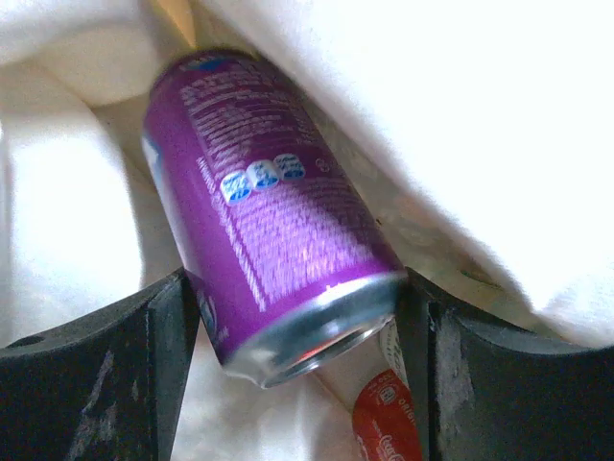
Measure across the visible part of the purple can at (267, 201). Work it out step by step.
Physical span ≈ 5.7 cm
Endpoints: (181, 256), (336, 159)
Span in pixels = √((336 - 181)² + (256 - 159)²) = 183 px
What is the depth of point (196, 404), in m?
0.181
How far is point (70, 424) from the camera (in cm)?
6.6
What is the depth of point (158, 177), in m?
0.125
